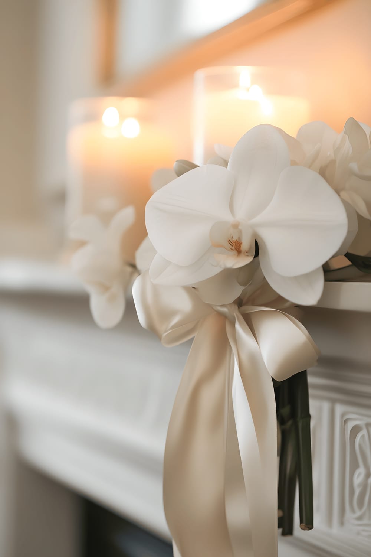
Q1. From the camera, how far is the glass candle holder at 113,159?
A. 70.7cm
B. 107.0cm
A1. A

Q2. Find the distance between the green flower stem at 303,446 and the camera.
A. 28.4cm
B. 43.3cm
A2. B

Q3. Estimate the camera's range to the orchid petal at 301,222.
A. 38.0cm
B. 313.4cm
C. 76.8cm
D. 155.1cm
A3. A

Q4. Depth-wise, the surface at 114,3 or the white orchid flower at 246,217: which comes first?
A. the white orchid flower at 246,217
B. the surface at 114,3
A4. A

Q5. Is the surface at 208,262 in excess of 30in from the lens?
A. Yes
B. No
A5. B

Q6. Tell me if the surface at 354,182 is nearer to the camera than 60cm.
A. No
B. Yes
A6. B

